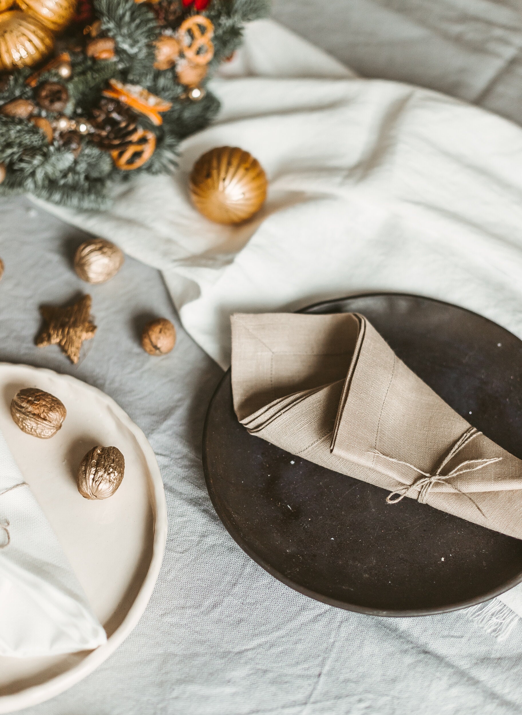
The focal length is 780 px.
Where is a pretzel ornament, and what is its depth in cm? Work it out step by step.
Location: (197, 39)
Edge pixels: (194, 15), (199, 63)
Size in the image = √((199 - 194)² + (63 - 15)²) = 48 px
Actual size ≈ 4.0 cm
Depth = focal length · actual size / size in the image = 780 · 4.0 / 48 = 65.0 cm
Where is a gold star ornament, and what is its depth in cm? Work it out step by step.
Location: (67, 327)
Edge pixels: (39, 347), (92, 302)
Size in the image = √((92 - 39)² + (347 - 302)²) = 70 px
Actual size ≈ 5.5 cm
Depth = focal length · actual size / size in the image = 780 · 5.5 / 70 = 61.3 cm
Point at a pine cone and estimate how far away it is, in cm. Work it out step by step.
Location: (112, 125)
Edge pixels: (108, 99), (115, 149)
Size in the image = √((115 - 108)² + (149 - 99)²) = 50 px
Actual size ≈ 4.0 cm
Depth = focal length · actual size / size in the image = 780 · 4.0 / 50 = 62.4 cm
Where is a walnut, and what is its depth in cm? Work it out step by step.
Location: (101, 473)
Edge pixels: (86, 498), (115, 447)
Size in the image = √((115 - 86)² + (498 - 447)²) = 59 px
Actual size ≈ 4.1 cm
Depth = focal length · actual size / size in the image = 780 · 4.1 / 59 = 54.2 cm
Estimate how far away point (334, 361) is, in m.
0.592
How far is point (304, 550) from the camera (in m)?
0.552
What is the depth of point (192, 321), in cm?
63.6
